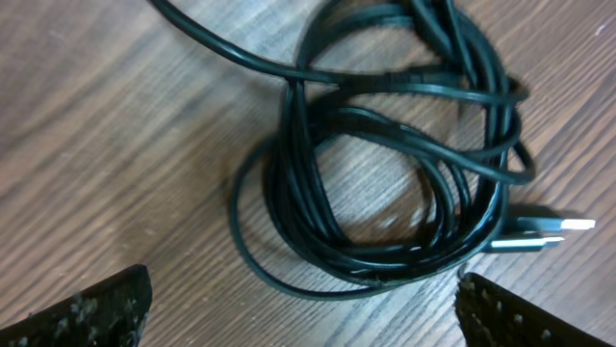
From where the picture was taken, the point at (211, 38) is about 126 millimetres away.
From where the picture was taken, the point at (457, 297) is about 96 millimetres away.
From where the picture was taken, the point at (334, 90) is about 135 millimetres away.
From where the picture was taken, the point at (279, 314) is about 159 millimetres away.
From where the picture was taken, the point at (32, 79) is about 125 millimetres away.
